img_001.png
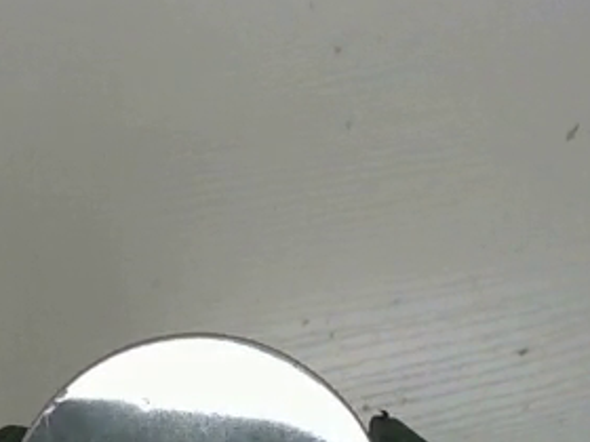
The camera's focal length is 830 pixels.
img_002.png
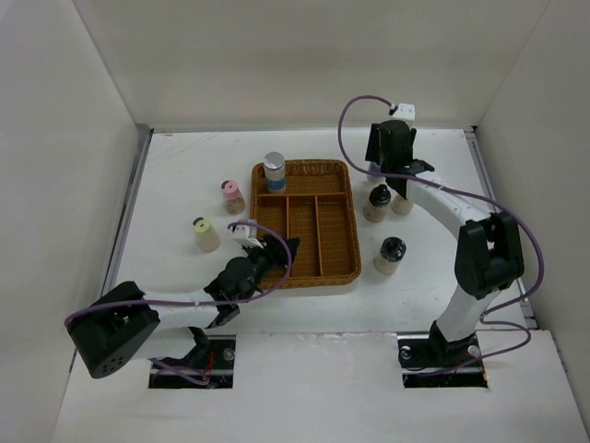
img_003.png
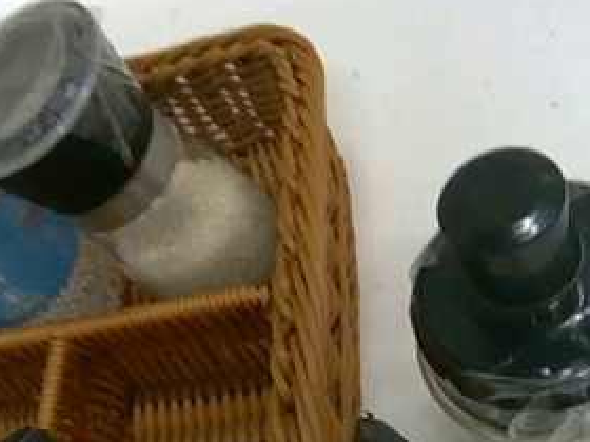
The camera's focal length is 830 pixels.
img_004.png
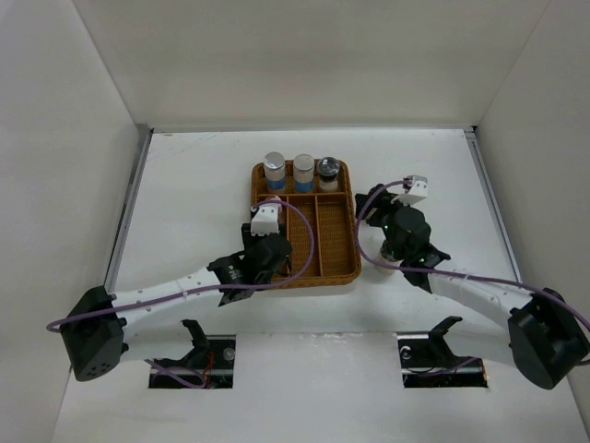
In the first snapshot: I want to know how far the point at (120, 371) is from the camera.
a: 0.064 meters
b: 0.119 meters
b
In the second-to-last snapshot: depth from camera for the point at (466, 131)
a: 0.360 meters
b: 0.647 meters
a
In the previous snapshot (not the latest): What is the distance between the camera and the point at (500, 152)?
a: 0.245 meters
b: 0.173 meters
b
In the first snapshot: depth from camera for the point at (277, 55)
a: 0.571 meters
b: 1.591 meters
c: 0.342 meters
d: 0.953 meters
c
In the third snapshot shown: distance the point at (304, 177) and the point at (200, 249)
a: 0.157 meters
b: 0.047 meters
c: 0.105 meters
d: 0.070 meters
b
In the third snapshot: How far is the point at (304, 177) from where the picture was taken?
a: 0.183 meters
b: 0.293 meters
b
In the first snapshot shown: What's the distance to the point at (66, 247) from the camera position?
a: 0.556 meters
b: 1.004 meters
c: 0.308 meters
c
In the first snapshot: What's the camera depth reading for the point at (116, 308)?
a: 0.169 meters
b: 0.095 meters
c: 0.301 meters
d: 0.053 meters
c
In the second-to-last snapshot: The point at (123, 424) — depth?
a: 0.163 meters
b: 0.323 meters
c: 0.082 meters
b
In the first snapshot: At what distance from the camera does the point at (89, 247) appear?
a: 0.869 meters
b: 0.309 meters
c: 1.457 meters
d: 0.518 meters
b
